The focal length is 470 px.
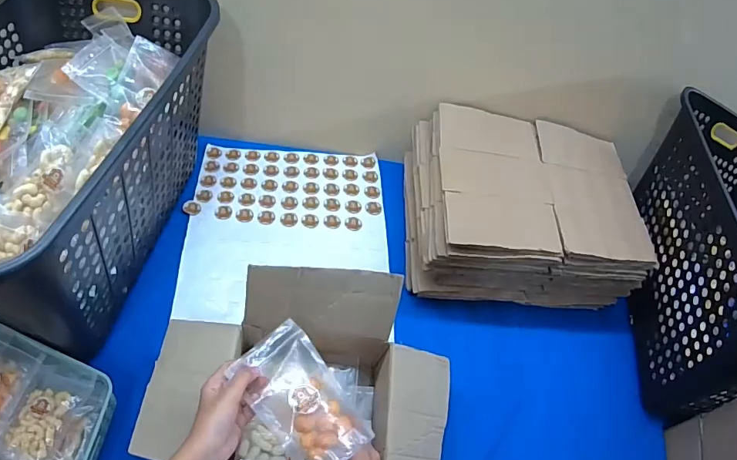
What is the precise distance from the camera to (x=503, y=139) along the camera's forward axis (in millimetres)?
836

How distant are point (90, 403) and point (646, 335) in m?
0.910

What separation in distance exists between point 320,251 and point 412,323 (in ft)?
0.654

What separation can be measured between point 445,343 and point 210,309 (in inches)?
14.96

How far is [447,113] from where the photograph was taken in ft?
2.752

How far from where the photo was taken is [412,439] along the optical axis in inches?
22.00

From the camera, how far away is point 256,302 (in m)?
0.581

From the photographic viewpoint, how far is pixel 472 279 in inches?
29.54

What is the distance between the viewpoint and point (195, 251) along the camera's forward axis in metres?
0.758

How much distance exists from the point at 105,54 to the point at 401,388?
0.619 metres

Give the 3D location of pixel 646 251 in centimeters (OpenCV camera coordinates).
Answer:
(48.7, 4.5, 71.9)

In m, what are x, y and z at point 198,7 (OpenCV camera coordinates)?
(-0.249, -0.336, 0.624)

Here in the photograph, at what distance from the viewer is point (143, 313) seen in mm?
675

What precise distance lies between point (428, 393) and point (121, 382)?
1.475 ft

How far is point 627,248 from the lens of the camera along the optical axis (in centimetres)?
71.7

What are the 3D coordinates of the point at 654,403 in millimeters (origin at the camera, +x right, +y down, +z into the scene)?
(518, 310, 686)

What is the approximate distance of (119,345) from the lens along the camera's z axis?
2.109 ft
